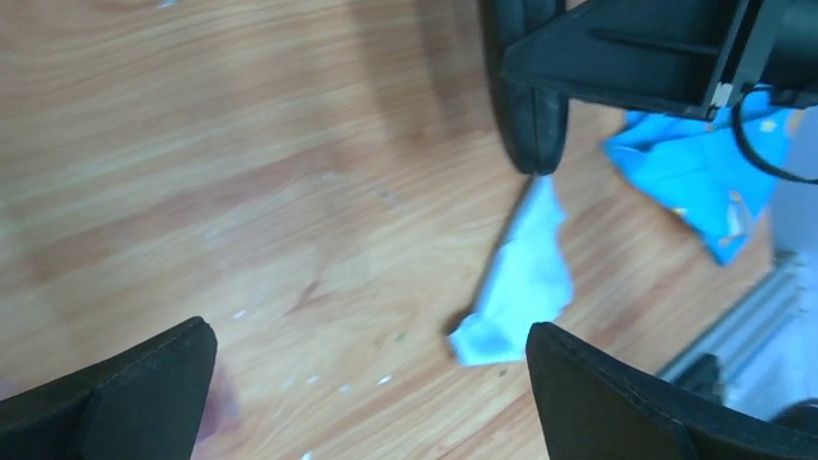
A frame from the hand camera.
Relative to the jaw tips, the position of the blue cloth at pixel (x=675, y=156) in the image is higher.
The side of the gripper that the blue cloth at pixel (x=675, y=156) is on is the right.
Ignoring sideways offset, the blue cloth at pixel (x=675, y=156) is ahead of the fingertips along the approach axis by 9.8 inches.
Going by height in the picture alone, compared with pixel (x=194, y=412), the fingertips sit higher.
